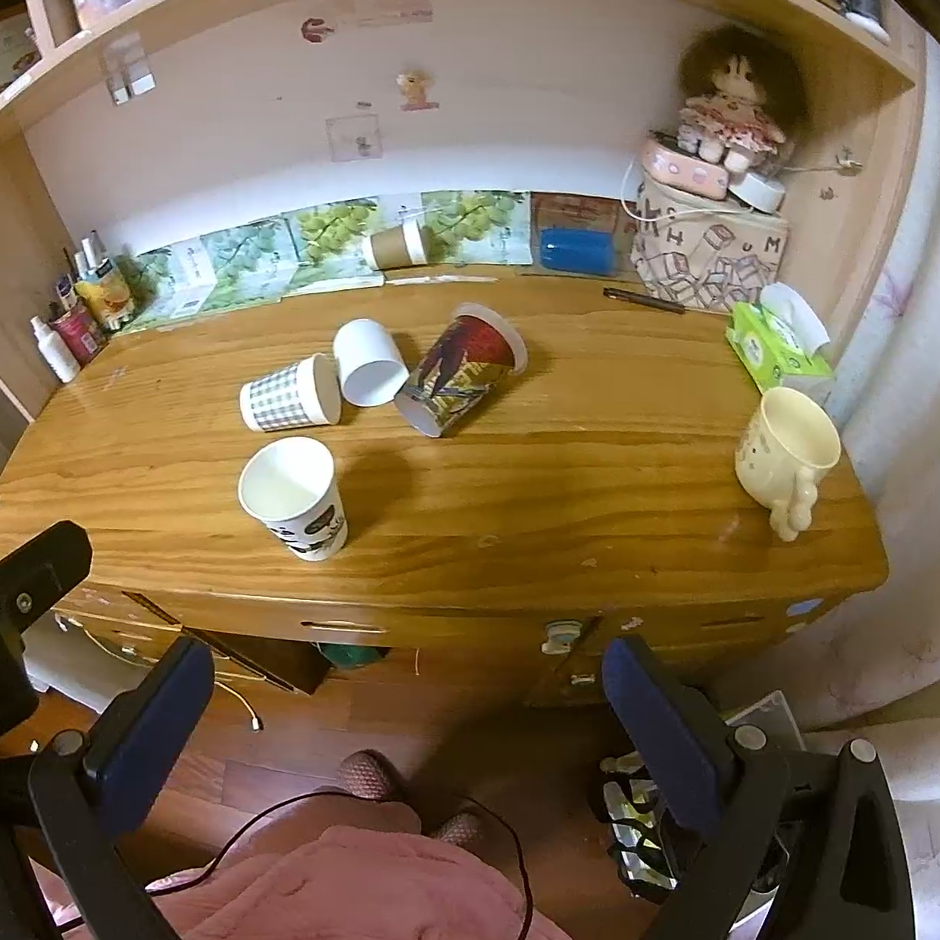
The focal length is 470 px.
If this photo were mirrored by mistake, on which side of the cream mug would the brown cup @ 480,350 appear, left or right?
Right

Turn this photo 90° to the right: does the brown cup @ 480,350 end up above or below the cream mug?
Above

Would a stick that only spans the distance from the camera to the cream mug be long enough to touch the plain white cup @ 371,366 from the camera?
No

